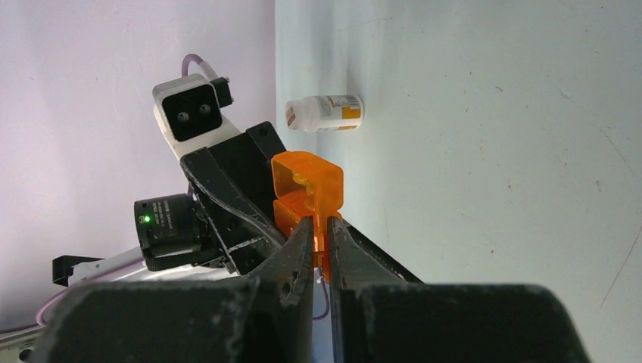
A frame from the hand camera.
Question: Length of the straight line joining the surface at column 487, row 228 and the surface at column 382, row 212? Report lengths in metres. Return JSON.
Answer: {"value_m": 0.166}

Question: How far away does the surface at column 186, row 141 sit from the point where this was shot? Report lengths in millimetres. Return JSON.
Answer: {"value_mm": 258}

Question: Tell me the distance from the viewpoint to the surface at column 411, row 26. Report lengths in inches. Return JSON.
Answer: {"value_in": 14.4}

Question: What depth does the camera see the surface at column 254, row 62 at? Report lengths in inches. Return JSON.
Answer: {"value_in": 29.4}

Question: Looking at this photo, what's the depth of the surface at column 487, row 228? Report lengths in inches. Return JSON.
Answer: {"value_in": 12.6}

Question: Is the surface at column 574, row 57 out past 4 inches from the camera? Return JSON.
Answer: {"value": true}

